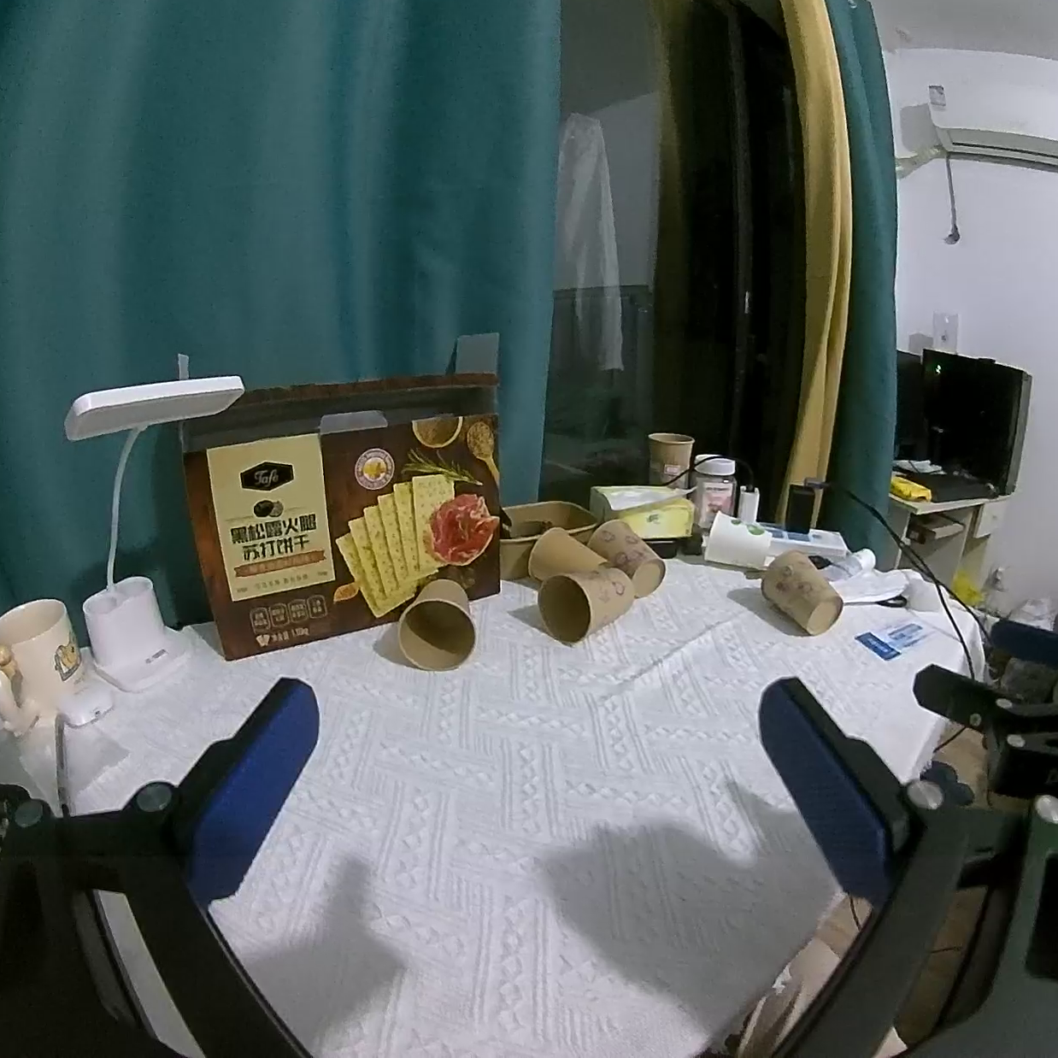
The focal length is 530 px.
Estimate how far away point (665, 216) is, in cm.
129.2
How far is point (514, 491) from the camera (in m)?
0.76
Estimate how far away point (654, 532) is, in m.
0.71
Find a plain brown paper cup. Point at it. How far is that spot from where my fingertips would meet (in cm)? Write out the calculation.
Where the fingertips would meet: at (536, 666), depth ≈ 13.1 cm
Plain brown paper cup: at (436, 631), depth ≈ 52.3 cm
Ahead = object depth - fingertip depth = 52.3 - 13.1 = 39.2 cm
Right of the fingertips ≈ -10.3 cm
Down from the fingertips ≈ 7.0 cm
Distance = √(ahead² + right² + down²) = √(39.2² + (-10.3)² + 7.0²) = 41.1 cm
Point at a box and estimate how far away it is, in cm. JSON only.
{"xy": [331, 500], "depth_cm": 49.0}
